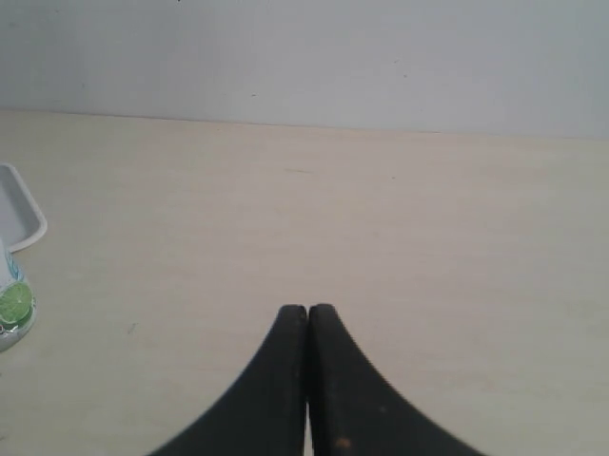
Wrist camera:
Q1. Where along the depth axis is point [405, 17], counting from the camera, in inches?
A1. about 23.2 inches

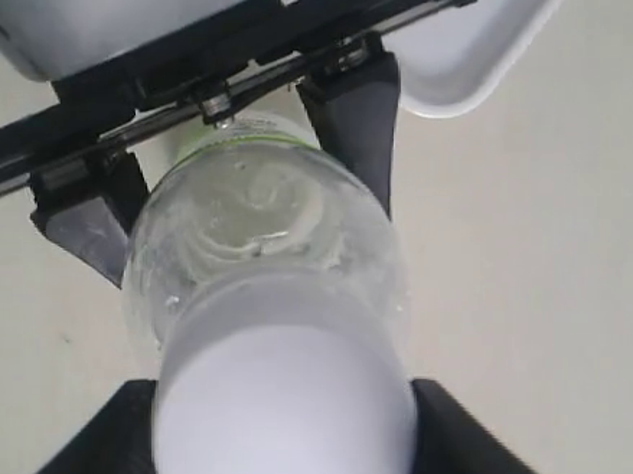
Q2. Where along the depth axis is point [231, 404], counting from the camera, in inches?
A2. about 3.8 inches

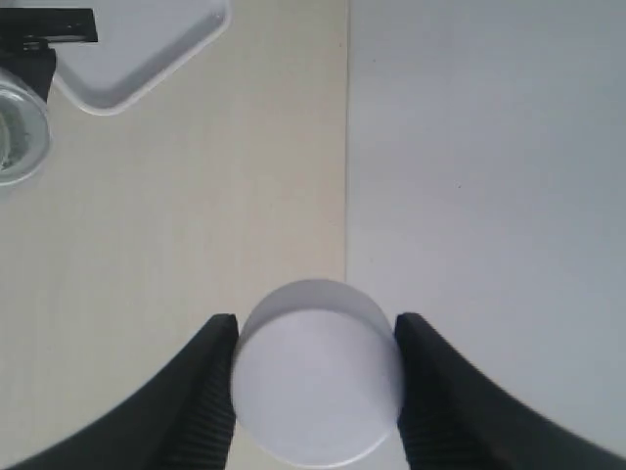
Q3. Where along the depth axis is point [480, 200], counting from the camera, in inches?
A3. about 18.8 inches

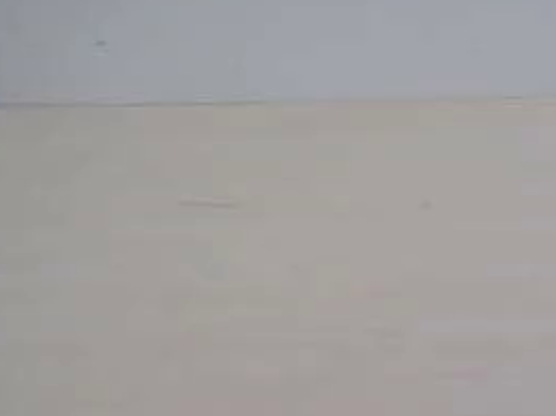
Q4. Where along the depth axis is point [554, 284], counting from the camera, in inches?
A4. about 19.8 inches

